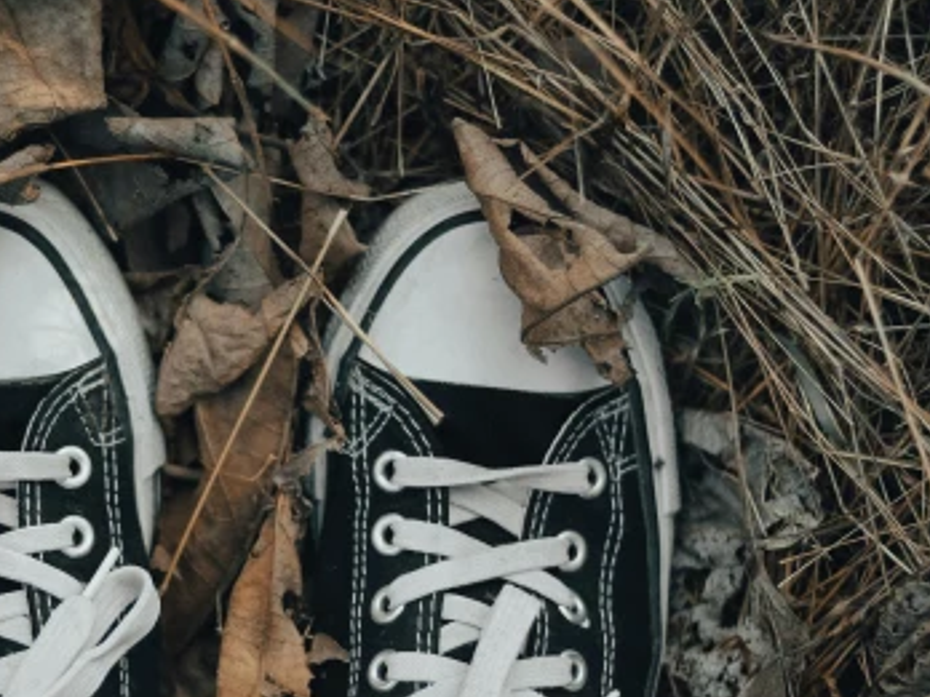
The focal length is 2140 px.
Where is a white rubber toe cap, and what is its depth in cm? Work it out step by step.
Pixel: (455, 303)
Endpoints: (380, 233), (578, 393)
Size in pixels = √((578 − 380)² + (393 − 233)²) = 255 px
Real size ≈ 7.3 cm
Depth = focal length × real size / size in pixels = 2140 × 7.3 / 255 = 61.3 cm
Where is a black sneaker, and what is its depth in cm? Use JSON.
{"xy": [479, 586], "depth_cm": 62.5}
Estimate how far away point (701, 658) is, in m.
0.62
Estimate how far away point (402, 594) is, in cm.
61.6
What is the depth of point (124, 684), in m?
0.60
